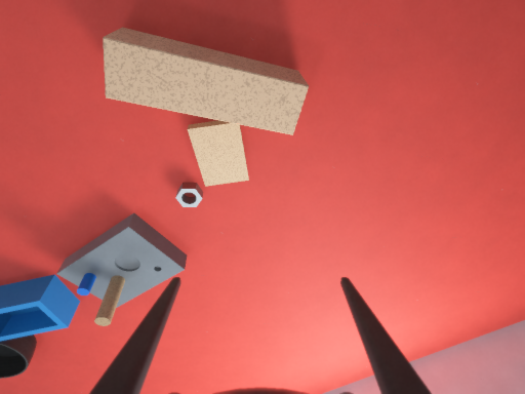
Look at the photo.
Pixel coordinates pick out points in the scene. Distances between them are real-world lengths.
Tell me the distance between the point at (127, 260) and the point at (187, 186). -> 13.0 centimeters
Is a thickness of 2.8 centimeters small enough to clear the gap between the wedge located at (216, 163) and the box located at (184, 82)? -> no
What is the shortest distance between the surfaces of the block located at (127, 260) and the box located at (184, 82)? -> 15.5 centimeters
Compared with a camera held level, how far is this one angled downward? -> 54 degrees
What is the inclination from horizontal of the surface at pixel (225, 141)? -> 9 degrees
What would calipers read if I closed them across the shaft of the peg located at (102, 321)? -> 1.7 centimeters
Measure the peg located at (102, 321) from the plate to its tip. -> 5.9 centimeters
